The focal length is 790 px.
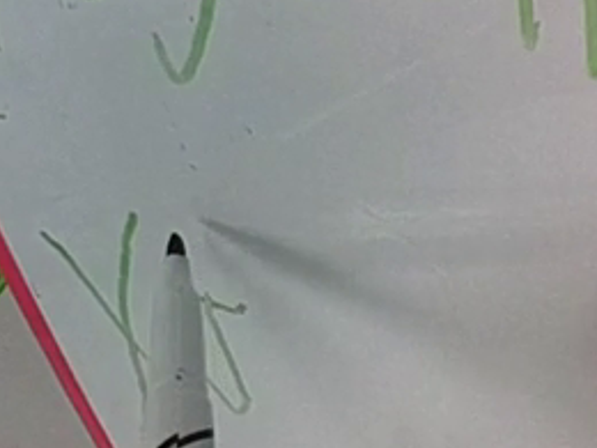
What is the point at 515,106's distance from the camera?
10.6cm

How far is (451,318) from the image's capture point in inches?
5.41

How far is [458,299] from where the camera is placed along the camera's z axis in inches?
5.27

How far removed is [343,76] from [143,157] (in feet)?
0.15

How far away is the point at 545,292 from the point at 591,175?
0.03m

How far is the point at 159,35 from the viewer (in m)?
0.12

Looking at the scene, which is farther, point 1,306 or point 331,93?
point 1,306

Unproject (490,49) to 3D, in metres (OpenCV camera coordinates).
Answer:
(0.026, -0.023, 0.102)

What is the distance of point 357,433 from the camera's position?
172 mm

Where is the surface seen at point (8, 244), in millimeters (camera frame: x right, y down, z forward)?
(-68, 5, 177)

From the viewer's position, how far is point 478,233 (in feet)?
0.41

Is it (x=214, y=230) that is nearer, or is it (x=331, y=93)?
(x=331, y=93)

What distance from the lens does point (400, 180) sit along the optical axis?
4.82 inches

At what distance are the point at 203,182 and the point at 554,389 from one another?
0.07 m

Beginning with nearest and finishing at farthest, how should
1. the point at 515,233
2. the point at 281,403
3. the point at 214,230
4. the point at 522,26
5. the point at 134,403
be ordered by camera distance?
1. the point at 522,26
2. the point at 515,233
3. the point at 214,230
4. the point at 281,403
5. the point at 134,403

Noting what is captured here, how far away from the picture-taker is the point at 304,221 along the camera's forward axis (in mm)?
136
